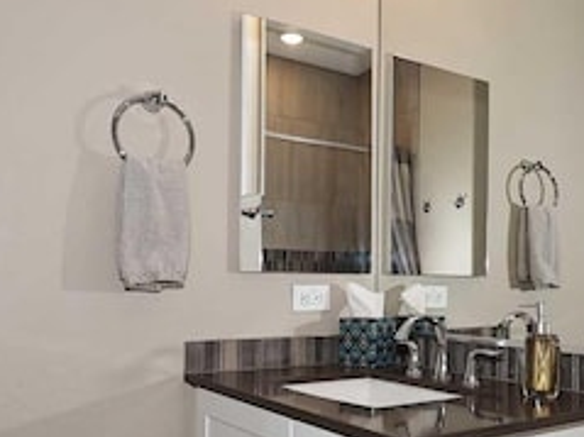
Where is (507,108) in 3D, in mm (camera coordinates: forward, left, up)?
(1672, -557, 277)

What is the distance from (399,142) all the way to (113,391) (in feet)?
3.57

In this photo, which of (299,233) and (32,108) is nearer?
(32,108)

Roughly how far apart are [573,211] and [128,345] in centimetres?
109

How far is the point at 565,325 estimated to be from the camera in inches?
53.5

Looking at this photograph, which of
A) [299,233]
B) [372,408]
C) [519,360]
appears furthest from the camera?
[299,233]

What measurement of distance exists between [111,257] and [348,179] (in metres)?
0.75

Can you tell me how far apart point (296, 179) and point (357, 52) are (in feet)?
1.52

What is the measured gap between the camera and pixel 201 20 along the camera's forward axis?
1.85 metres

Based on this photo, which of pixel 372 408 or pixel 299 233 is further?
pixel 299 233

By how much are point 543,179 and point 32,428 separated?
4.24 ft

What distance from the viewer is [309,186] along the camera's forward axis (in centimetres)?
198

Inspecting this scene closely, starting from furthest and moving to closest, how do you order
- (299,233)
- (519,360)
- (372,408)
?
(299,233)
(519,360)
(372,408)

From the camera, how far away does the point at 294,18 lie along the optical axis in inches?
78.1

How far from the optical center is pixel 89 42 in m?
1.71

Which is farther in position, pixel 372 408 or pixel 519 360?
pixel 519 360

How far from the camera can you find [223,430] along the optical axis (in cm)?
154

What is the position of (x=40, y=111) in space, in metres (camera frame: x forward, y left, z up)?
(1.64, 0.56, 0.24)

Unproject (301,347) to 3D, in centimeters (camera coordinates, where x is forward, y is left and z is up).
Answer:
(190, -4, -37)

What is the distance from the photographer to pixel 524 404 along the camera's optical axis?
4.07 ft

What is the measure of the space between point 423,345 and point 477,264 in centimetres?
26

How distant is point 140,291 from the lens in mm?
1694

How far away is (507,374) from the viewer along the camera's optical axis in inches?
59.6
